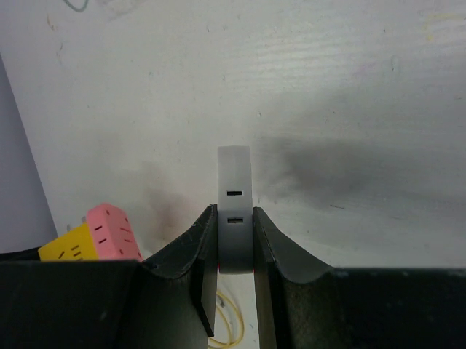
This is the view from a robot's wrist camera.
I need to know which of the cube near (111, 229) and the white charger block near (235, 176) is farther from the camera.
the cube
